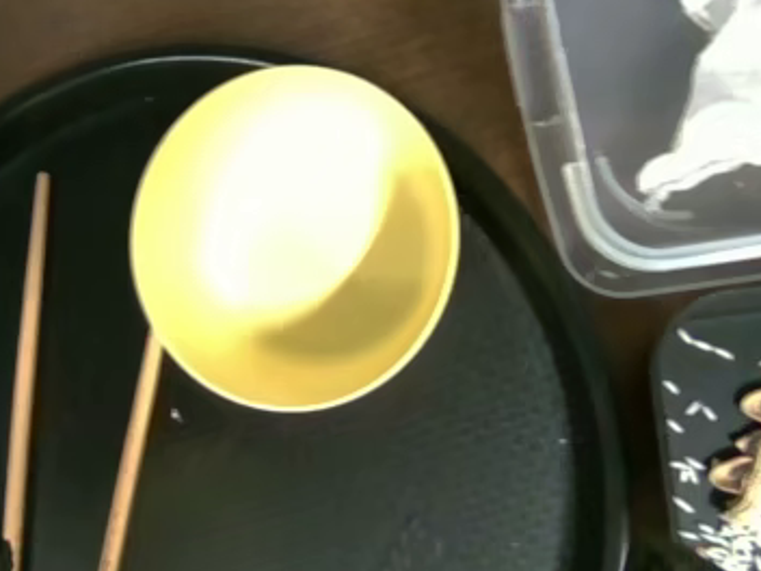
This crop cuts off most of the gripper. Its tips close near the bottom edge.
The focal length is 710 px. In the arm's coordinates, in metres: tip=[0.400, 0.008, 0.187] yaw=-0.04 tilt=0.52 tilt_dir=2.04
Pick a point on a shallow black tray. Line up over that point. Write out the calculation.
Shallow black tray: pixel (377, 539)
Where the gripper would land: (441, 407)
Offset right in the image ≈ -0.026 m
Offset up in the image ≈ -0.055 m
Image right, in the arm's axes = (cos(yaw), sin(yaw)) = (cos(-0.04), sin(-0.04)) = (0.999, -0.040)
Image up, in the arm's axes = (-sin(yaw), cos(yaw)) = (0.040, 0.999)
Move = offset right × image right + offset up × image up = -0.026 × (0.999, -0.040) + (-0.055) × (0.040, 0.999) = (-0.028, -0.054) m
New position = tip + move = (0.400, 0.008) + (-0.028, -0.054) = (0.372, -0.046) m
Length of the move = √((-0.028)² + (-0.054)²) = 0.061 m
Lined up already (within 0.02 m)? 0.061 ≥ 0.02, so no
